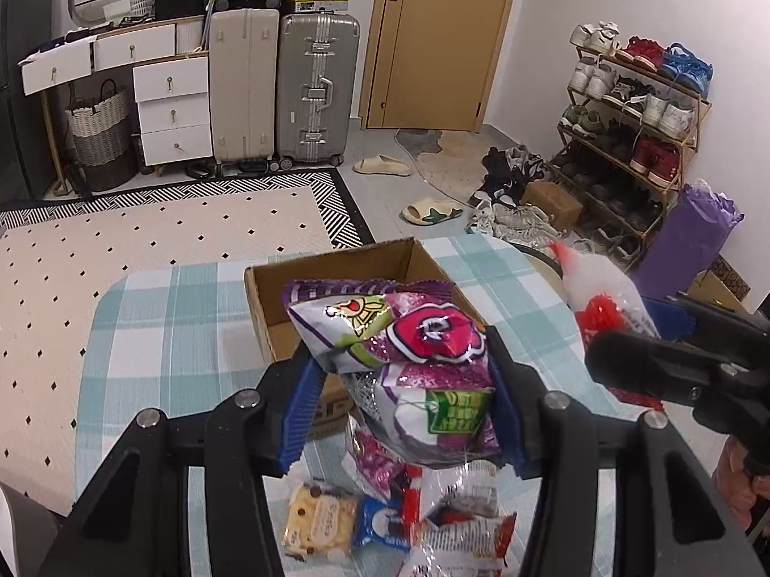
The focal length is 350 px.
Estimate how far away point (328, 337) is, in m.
0.097
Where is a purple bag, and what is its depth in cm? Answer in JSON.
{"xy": [408, 356], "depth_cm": 9.4}
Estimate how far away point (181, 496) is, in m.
0.049
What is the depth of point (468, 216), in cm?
161.0
